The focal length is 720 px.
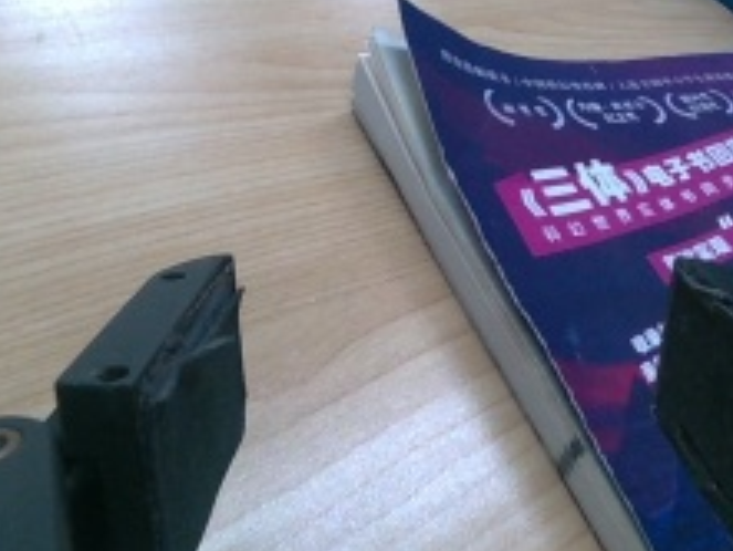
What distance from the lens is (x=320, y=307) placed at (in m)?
0.173

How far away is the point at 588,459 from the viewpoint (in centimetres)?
14.5

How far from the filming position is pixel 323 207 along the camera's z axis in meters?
0.195

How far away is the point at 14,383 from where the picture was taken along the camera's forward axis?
0.147 meters

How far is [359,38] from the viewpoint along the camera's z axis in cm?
25.2

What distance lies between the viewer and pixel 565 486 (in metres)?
0.151

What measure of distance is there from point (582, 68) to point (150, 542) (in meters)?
0.224

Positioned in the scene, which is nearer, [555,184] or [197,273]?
[197,273]

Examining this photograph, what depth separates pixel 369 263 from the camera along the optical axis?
0.184 m

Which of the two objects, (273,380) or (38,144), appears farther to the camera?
(38,144)

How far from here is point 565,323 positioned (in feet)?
0.537

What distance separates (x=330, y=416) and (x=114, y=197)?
0.080 meters

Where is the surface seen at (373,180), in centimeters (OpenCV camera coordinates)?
(0.2, -2.6, 20.5)

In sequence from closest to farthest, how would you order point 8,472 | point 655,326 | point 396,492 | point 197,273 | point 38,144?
1. point 8,472
2. point 197,273
3. point 396,492
4. point 655,326
5. point 38,144

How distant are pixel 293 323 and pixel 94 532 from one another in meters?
0.096

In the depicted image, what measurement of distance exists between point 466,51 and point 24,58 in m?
0.129

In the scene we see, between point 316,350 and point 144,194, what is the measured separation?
0.206 feet

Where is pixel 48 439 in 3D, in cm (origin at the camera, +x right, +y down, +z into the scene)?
(-3.1, 1.6, 7.2)

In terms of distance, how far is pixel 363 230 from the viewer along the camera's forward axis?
0.628 feet

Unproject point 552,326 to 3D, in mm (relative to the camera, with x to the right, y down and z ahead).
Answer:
(42, 12, 161)

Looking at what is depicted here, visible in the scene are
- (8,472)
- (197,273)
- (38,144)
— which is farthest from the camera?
(38,144)

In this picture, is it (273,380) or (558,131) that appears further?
(558,131)

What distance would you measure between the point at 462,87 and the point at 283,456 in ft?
0.390
